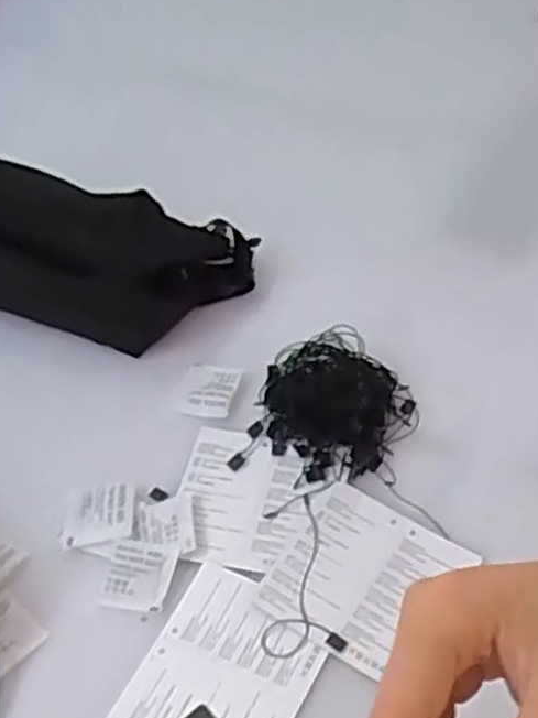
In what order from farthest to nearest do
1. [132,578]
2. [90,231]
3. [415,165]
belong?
[415,165] → [90,231] → [132,578]

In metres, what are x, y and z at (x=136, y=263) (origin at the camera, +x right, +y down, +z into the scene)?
(-0.082, -0.058, 0.570)

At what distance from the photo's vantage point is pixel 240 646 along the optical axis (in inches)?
17.40

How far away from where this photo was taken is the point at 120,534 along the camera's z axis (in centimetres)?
48.7

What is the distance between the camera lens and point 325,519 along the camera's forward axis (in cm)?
47.7

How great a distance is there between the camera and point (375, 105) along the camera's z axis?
0.76 m

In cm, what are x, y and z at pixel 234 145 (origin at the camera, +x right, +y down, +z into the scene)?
(-2.7, -19.2, 81.9)

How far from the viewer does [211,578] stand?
18.43 inches

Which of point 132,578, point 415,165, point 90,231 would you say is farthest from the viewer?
point 415,165

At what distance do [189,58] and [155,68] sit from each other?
0.03 metres

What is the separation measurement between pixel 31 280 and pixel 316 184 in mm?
329

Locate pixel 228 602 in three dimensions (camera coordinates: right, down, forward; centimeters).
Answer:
(-2.3, 13.6, 45.8)

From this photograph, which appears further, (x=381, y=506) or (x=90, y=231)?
(x=90, y=231)

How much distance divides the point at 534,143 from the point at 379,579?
425 mm

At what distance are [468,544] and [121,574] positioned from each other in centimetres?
19.7

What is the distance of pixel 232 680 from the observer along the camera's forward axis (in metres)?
0.43

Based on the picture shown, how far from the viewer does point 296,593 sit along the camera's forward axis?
1.483ft

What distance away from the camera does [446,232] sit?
2.680 feet

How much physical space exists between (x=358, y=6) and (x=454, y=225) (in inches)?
8.25

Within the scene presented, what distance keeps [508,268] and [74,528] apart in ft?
1.69

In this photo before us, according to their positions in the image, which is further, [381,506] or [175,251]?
[175,251]

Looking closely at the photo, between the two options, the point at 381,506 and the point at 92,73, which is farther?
the point at 92,73

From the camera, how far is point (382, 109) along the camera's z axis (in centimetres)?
76.2
